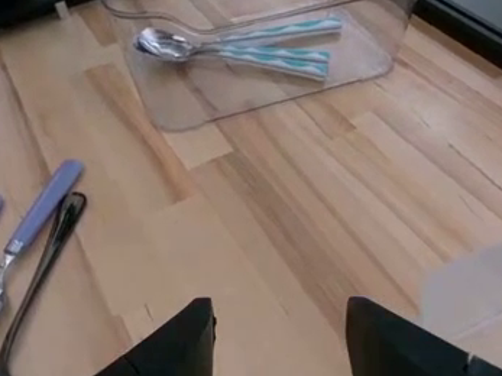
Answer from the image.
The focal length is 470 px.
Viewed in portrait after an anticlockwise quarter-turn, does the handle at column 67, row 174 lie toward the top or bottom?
Bottom.
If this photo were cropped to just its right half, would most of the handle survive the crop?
No.
